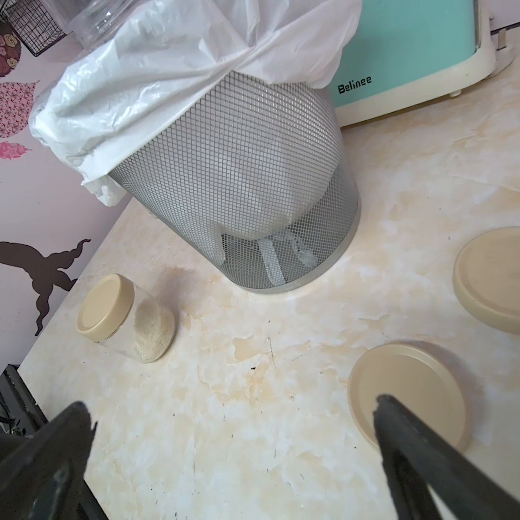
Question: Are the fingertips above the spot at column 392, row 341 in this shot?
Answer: nope

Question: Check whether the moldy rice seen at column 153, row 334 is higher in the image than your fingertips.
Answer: yep

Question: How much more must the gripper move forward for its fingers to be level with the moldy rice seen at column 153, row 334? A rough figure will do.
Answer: 24 cm

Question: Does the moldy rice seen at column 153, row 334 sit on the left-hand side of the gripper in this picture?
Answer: yep

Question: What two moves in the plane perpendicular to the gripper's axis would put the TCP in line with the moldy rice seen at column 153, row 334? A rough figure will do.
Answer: 11 cm to the left, 19 cm down

